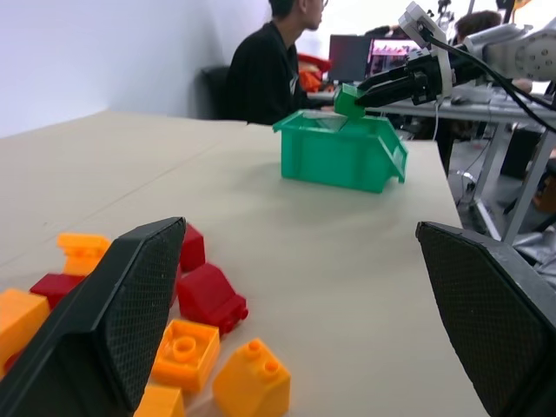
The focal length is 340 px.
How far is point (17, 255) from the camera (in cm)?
30.1
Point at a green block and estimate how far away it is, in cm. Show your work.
Position in the image: (348, 93)
Opposite edges: (350, 85), (350, 117)
Size in pixels = 117 - 85 = 32 px
True size ~ 4.1 cm
Distance = focal length * true size / size in pixels = 340 * 4.1 / 32 = 43.6 cm
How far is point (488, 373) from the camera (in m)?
0.070
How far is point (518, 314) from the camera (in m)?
0.062
